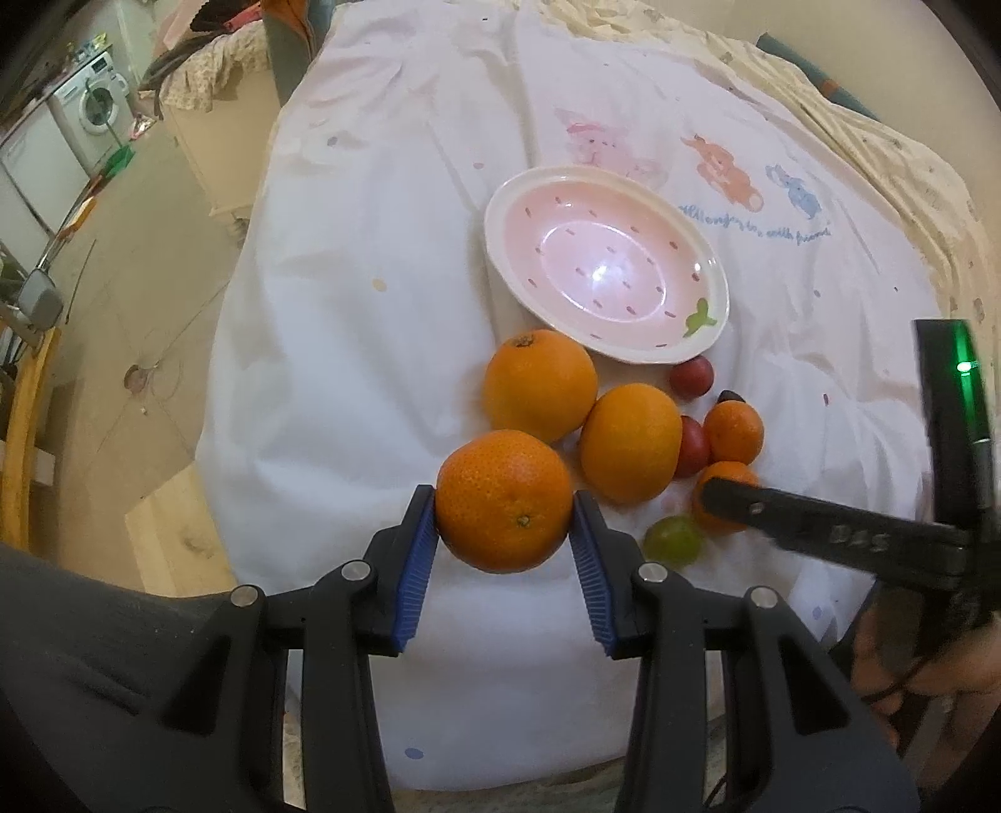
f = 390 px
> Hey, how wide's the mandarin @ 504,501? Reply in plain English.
For the mandarin @ 504,501, the width is 4.1 cm.
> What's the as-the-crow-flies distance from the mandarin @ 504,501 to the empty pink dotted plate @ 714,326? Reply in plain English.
The empty pink dotted plate @ 714,326 lies at a distance from the mandarin @ 504,501 of about 23.1 cm.
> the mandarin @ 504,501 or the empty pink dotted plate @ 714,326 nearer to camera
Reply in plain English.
The nearer to the camera, of the mandarin @ 504,501 and the empty pink dotted plate @ 714,326, is the mandarin.
